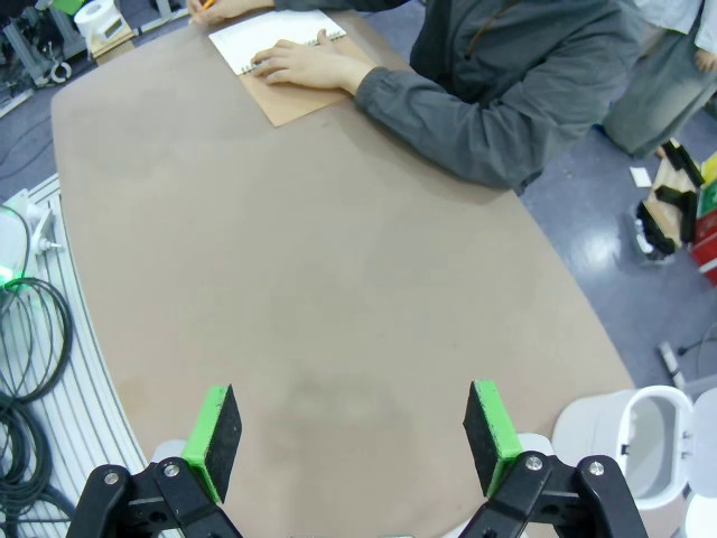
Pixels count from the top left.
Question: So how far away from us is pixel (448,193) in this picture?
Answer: I'd say 54cm.

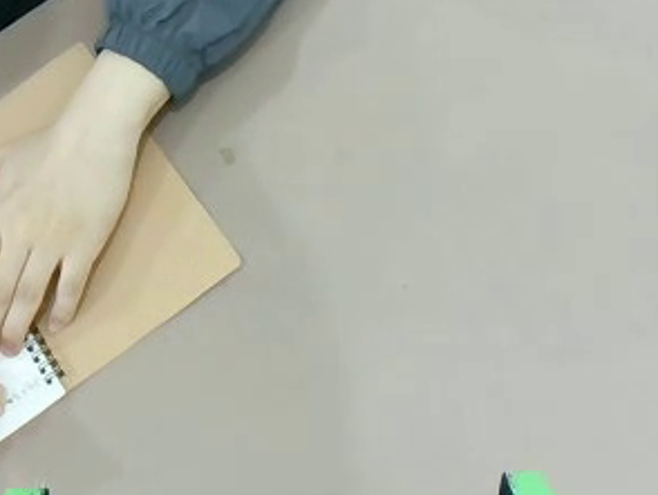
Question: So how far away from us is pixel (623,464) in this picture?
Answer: I'd say 45cm.

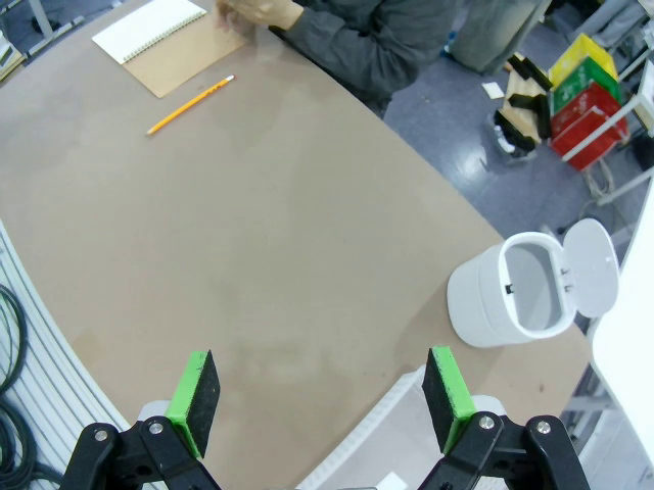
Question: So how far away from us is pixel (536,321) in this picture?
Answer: I'd say 47cm.

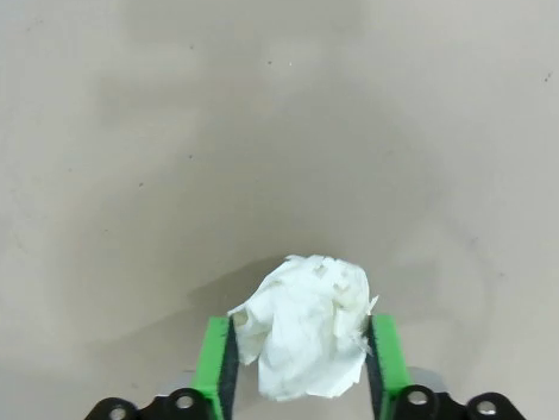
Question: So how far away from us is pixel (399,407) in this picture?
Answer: I'd say 9cm.

